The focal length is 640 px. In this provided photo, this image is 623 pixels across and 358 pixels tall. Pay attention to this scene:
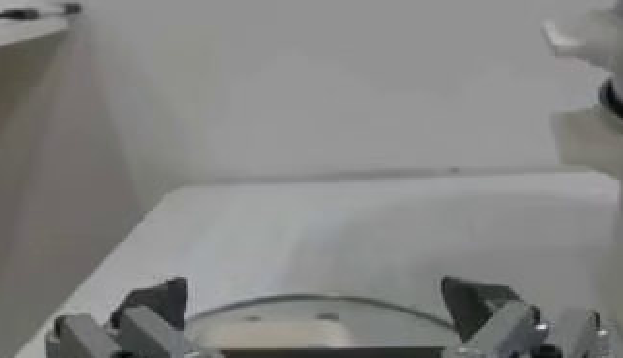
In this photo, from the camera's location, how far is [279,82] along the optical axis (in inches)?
26.93

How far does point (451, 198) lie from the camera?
633 millimetres

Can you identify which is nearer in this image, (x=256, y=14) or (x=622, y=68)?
(x=622, y=68)

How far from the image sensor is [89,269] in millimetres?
793

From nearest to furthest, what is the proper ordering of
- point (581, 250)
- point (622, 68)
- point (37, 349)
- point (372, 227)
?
point (622, 68) → point (37, 349) → point (581, 250) → point (372, 227)

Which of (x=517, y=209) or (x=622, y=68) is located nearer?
(x=622, y=68)

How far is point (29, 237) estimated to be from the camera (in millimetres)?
790

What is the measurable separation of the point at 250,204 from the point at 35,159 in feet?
0.95

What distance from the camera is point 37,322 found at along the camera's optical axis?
0.83 meters

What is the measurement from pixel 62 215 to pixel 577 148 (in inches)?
24.38

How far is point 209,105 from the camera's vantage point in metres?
0.70

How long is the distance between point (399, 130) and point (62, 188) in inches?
16.09

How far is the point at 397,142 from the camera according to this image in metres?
0.69

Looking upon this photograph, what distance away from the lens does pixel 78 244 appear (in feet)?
2.58

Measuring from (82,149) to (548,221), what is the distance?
51.5 centimetres

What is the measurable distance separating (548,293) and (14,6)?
620mm

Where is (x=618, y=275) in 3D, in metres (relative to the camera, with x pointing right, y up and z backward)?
(0.180, -0.056, -0.385)

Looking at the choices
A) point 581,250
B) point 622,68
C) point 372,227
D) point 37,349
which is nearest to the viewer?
point 622,68

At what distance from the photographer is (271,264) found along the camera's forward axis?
0.53 m

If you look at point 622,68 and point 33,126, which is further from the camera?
point 33,126

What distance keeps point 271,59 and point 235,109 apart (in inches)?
2.79

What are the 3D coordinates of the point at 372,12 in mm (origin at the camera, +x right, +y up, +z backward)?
(62, 171, -646)

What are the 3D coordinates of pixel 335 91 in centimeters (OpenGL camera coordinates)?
(2.5, 9.4, -67.9)
